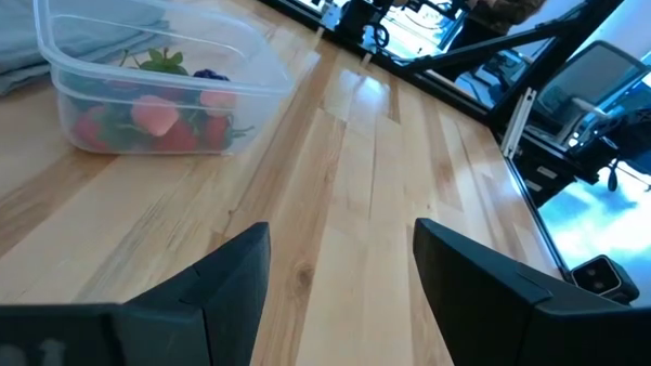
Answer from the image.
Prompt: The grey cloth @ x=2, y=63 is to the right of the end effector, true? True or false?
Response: false

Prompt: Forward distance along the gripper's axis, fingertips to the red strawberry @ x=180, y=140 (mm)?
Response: 171 mm along the approach axis.

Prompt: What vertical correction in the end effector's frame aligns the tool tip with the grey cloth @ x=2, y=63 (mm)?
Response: Go 46 mm up.

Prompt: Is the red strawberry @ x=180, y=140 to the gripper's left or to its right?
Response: Hmm, left.

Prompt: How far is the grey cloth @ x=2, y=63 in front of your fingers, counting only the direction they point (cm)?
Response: Roughly 16.5 cm ahead of the tips.

